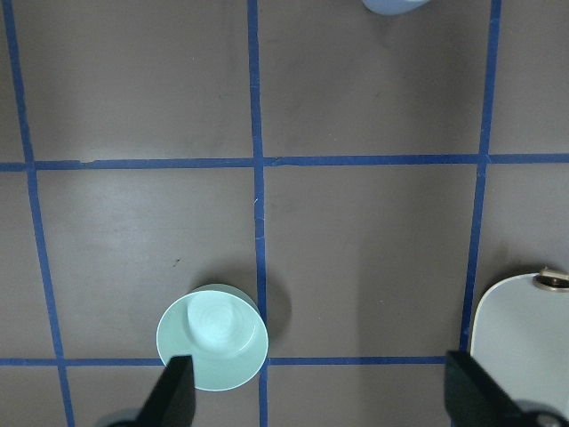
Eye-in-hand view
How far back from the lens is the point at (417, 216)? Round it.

46 cm.

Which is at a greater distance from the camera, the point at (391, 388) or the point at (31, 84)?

The point at (391, 388) is deeper.

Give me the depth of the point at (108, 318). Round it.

Roughly 49 cm from the viewpoint.

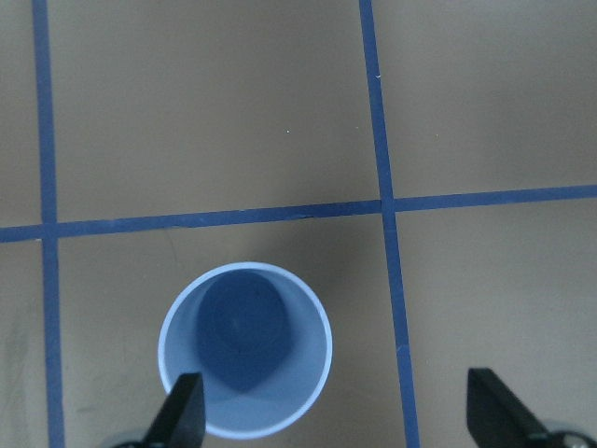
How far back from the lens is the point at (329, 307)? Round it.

31 cm.

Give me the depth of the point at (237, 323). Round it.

Roughly 30 cm from the viewpoint.

